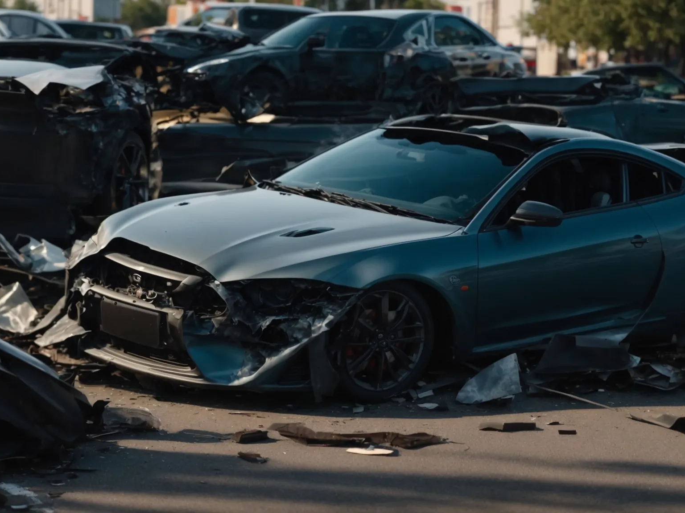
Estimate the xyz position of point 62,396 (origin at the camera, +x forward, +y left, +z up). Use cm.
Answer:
(509, 116, -58)

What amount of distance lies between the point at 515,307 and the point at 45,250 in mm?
3223

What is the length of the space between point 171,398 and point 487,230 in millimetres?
1911

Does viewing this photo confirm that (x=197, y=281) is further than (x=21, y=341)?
No

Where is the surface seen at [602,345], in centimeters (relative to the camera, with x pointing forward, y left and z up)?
(692, -144, -50)

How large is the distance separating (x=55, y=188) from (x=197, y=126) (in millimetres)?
3157

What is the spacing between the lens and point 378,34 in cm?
1505

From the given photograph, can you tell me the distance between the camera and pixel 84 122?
342 inches

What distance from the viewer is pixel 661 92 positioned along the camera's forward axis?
64.5 ft

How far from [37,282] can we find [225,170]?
8.44 feet

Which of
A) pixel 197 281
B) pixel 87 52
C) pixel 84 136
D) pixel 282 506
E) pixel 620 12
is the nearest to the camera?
pixel 282 506

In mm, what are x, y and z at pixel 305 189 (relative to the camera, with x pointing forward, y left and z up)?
(7395, 222, 400)

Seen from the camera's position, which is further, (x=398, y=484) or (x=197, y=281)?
(x=197, y=281)

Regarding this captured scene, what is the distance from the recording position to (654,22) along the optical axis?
47.1 m

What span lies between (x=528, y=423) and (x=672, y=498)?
113 cm

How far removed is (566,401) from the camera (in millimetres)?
6627

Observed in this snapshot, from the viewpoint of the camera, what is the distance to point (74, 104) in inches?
341

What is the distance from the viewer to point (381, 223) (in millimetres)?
6615

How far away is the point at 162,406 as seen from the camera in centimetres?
610

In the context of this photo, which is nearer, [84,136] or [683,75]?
[84,136]

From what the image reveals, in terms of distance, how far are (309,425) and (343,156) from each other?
93.5 inches

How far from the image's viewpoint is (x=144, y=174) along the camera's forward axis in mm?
9814

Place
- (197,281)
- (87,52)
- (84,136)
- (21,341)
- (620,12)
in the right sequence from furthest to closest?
(620,12) > (87,52) > (84,136) > (21,341) > (197,281)
